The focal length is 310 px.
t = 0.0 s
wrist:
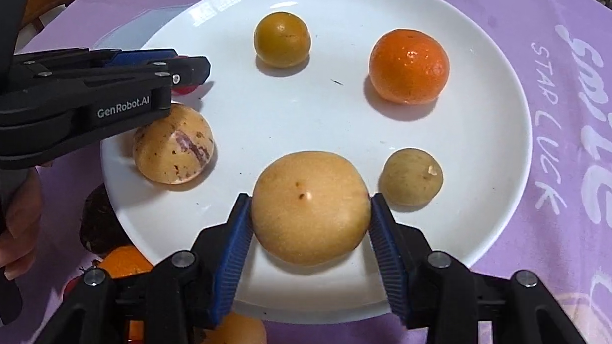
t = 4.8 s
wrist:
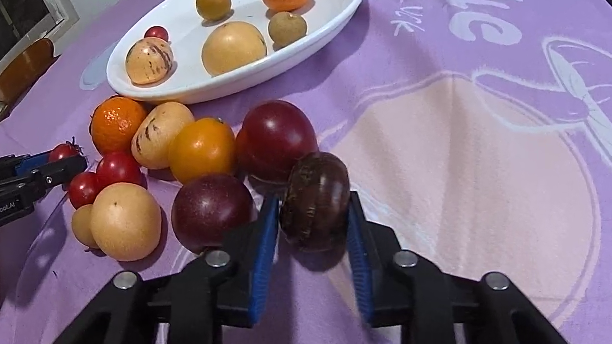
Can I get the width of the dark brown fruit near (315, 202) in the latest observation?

25 millimetres

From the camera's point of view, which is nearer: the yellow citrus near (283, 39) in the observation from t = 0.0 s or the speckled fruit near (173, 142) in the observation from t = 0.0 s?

The speckled fruit

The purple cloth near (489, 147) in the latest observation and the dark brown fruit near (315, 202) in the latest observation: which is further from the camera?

The purple cloth

